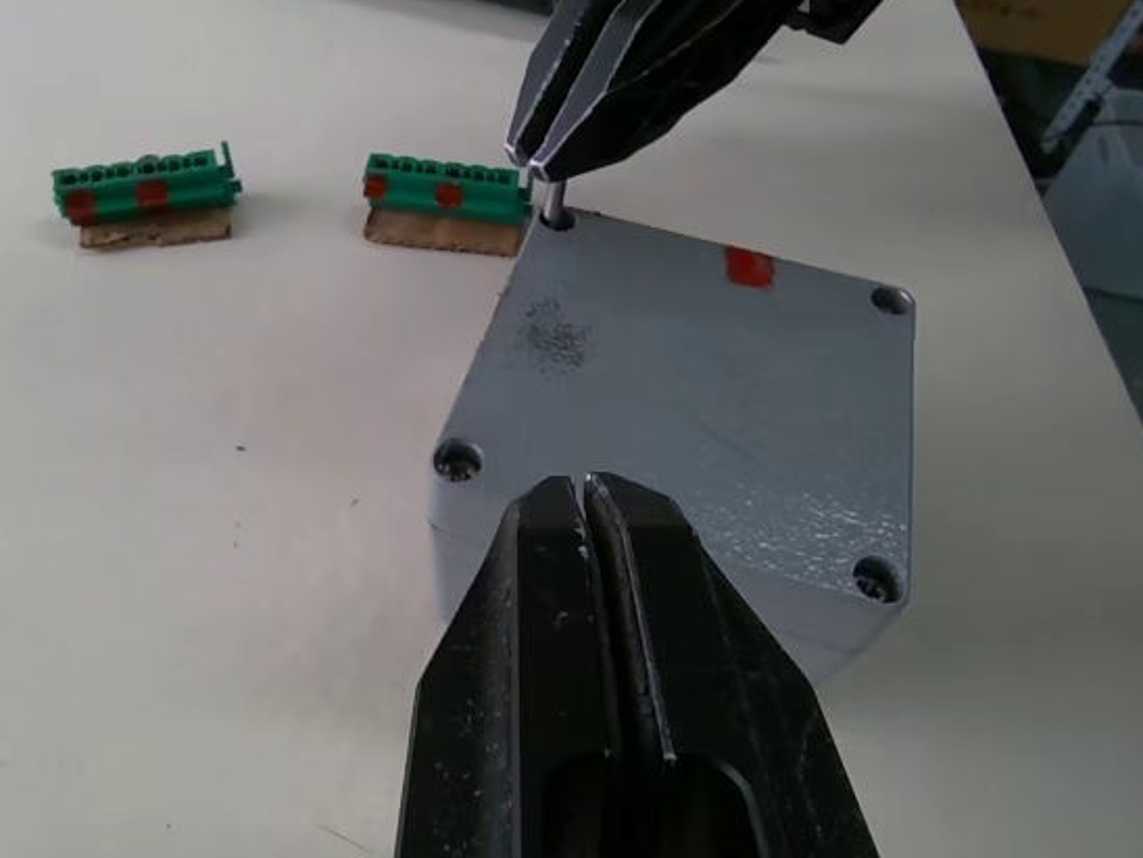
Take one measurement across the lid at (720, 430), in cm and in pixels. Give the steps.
Real size ≈ 7.5 cm
Opposite edges: (473, 365), (910, 480)
Size in pixels = √((910 − 473)² + (480 − 365)²) = 452 px
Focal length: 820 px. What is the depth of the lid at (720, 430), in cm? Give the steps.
Distance = focal length × real size / size in pixels = 820 × 7.5 / 452 = 13.6 cm
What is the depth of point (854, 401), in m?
0.143
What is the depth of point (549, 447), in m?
0.130
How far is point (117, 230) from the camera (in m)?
0.227
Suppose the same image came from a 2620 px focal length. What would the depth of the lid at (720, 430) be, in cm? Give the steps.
Distance = focal length × real size / size in pixels = 2620 × 7.5 / 452 = 43.5 cm
